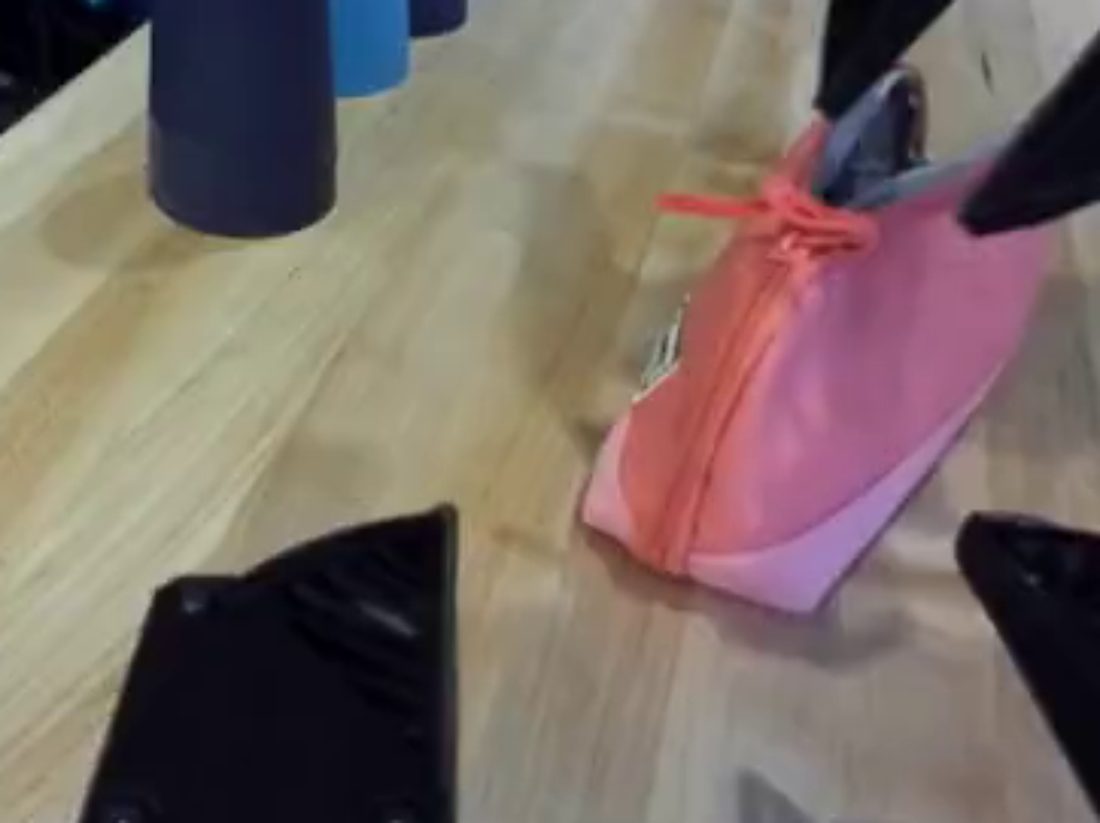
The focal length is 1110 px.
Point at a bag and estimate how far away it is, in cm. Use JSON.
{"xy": [831, 356], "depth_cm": 29.8}
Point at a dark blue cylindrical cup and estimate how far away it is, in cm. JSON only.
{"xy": [238, 98], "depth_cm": 39.8}
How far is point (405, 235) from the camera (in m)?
0.446
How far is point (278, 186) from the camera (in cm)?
42.4
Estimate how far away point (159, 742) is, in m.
0.131
